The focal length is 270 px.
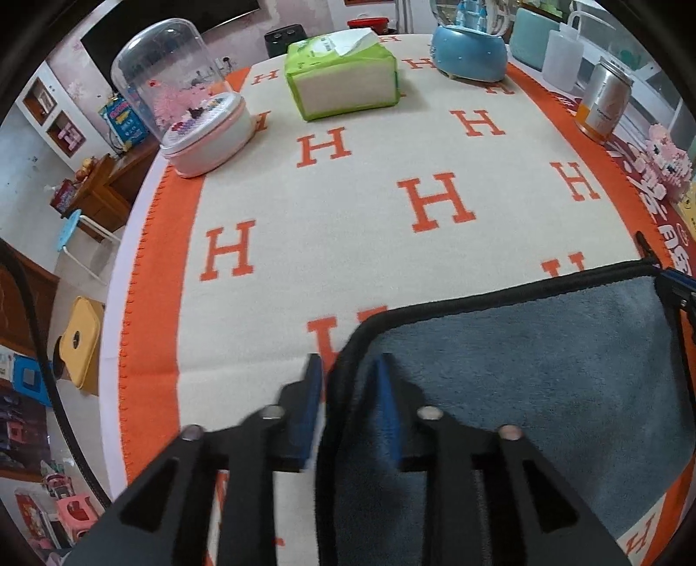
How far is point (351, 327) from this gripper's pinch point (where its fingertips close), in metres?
0.021

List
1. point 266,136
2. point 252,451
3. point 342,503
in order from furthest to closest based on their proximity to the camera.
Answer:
point 266,136, point 342,503, point 252,451

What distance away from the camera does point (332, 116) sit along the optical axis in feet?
0.724

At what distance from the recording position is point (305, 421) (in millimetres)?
77

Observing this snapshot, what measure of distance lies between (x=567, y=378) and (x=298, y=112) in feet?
1.058

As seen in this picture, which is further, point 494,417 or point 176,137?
point 176,137

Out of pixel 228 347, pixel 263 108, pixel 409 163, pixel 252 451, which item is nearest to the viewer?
pixel 252 451

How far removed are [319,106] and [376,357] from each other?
0.227m

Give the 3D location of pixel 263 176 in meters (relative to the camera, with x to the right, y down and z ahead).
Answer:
(-0.069, -0.099, 0.200)

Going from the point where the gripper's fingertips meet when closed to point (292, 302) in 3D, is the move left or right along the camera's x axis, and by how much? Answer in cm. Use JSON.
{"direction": "left", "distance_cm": 3.1}

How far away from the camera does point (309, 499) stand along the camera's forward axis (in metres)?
0.110

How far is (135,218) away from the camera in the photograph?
0.225 m

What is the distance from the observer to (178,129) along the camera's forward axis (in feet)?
0.624

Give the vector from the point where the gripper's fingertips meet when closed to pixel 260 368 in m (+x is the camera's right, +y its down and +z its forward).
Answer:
(-0.048, 0.007, 0.011)

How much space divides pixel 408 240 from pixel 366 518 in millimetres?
155

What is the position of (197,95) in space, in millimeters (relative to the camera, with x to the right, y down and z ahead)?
(-145, -194, 175)

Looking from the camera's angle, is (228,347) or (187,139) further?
(187,139)

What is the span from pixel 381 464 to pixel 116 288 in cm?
27.1

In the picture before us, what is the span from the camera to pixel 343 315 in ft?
0.477

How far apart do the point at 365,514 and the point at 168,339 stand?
166 millimetres

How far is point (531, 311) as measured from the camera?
0.118 metres

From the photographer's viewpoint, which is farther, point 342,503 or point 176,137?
point 176,137

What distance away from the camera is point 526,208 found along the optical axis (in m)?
0.151

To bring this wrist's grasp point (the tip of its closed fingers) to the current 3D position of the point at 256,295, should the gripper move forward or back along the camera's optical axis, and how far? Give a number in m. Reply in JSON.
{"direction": "forward", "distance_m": 0.028}

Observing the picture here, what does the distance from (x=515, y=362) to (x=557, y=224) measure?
11.3 centimetres

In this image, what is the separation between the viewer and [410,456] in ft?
0.206

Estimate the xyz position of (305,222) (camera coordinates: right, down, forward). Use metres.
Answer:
(-0.028, -0.048, 0.173)
